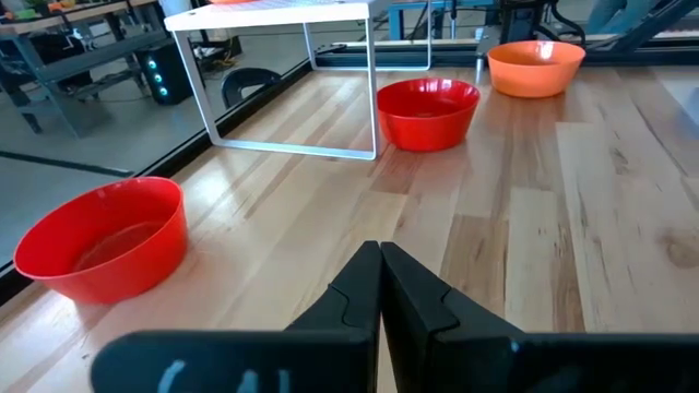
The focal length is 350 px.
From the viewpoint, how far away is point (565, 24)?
1.807 feet

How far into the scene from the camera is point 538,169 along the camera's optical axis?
334mm

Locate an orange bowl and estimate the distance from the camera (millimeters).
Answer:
(536,67), 432 millimeters

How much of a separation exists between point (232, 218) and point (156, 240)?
0.261ft

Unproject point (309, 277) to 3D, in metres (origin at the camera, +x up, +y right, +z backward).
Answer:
(-0.056, -0.031, -0.258)

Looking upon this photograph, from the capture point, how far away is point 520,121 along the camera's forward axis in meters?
0.417

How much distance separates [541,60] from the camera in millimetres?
499

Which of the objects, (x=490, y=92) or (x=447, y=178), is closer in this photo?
(x=447, y=178)

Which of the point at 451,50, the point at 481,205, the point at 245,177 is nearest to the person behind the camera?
the point at 481,205

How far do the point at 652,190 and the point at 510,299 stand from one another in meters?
0.179

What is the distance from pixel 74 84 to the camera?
2957mm

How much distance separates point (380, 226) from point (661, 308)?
0.186 m

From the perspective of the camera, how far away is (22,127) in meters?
3.015

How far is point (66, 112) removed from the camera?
2.712 m

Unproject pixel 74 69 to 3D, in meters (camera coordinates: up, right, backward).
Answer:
(0.951, -1.992, -2.521)

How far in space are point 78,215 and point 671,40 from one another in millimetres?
783

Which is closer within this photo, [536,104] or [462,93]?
[462,93]

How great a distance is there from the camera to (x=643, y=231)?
256 mm
